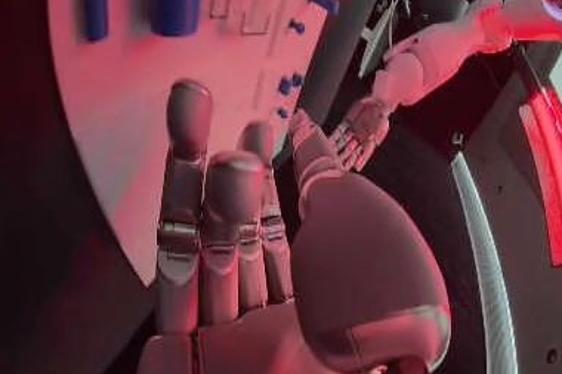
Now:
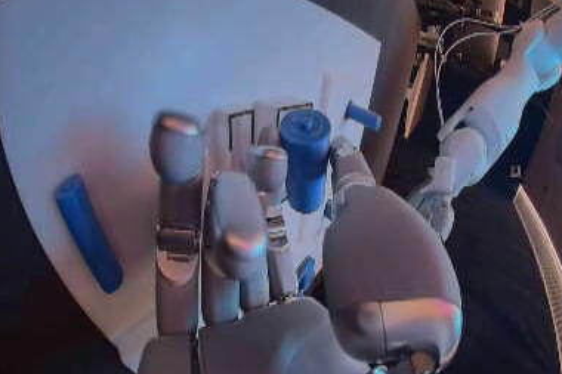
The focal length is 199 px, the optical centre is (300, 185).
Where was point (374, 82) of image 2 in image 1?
out of view
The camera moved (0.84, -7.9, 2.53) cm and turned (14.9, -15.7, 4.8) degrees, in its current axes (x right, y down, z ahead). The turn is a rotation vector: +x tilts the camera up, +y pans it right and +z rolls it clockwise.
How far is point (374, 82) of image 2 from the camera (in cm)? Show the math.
Match in image 1: out of view, so can't triangulate
Depth: about 31.6 cm
